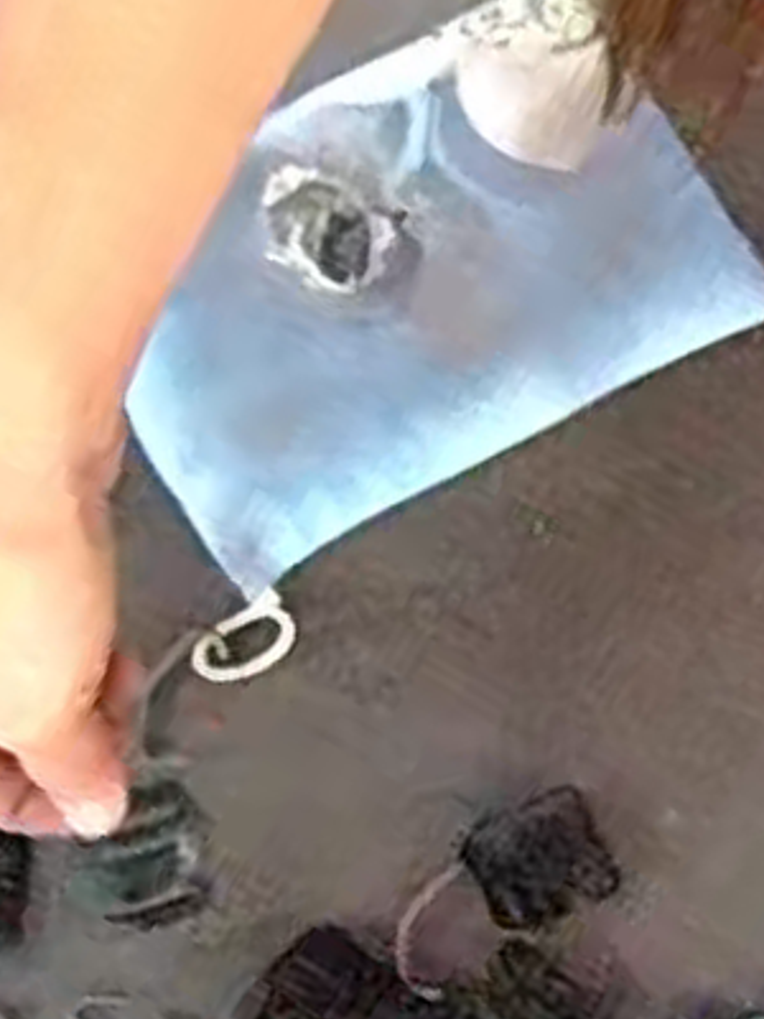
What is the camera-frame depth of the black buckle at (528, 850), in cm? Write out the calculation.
Opposite edges: (465, 874), (594, 809)
Real size across the line of sight: about 3.6 cm
Size in the image = sqrt((594 - 465)^2 + (874 - 809)^2) = 144 px
Focal length: about 1800 px
Distance = focal length * real size / size in the image = 1800 * 3.6 / 144 = 45.0 cm
